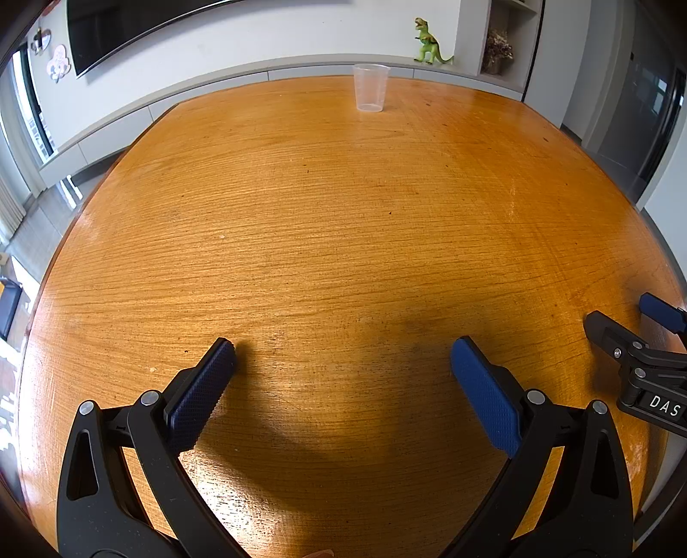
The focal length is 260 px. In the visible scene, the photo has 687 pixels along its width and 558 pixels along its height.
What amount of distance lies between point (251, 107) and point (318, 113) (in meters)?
0.10

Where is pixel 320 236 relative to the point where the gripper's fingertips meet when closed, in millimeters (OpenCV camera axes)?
(-13, -56, 14)

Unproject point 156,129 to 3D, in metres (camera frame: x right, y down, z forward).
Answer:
(-0.288, -0.224, 0.282)

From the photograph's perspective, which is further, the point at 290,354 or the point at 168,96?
the point at 168,96

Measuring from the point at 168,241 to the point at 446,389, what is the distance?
0.585 ft

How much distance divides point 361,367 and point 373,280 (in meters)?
0.04

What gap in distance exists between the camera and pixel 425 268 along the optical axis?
0.433ft

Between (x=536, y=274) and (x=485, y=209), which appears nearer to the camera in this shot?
(x=536, y=274)

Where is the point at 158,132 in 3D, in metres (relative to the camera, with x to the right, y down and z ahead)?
(-0.271, -0.208, 0.271)

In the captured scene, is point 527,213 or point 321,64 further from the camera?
point 321,64

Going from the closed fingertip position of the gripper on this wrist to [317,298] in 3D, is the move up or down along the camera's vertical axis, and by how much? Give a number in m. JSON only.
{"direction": "up", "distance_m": 0.024}

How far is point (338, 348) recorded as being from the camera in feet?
0.36

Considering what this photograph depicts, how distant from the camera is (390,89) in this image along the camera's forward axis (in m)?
0.32

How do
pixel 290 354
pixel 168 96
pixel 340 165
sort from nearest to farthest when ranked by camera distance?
pixel 290 354
pixel 340 165
pixel 168 96

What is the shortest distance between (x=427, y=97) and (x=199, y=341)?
0.40 m

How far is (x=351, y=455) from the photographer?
0.08 meters

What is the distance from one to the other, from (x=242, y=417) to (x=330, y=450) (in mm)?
38

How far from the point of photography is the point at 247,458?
81 millimetres

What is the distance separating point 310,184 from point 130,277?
0.450 feet

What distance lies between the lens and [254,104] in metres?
0.28

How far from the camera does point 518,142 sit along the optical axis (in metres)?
0.24

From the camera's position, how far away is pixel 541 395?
0.196ft

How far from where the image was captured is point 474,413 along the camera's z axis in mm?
90

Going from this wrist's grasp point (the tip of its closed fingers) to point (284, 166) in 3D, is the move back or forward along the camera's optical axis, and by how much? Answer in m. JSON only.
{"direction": "forward", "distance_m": 0.056}

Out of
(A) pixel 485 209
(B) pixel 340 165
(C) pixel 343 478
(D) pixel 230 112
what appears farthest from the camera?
(D) pixel 230 112

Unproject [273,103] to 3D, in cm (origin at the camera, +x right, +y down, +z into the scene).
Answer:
(-9.1, -22.2, 28.0)

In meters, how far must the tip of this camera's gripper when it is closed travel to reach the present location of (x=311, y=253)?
0.05
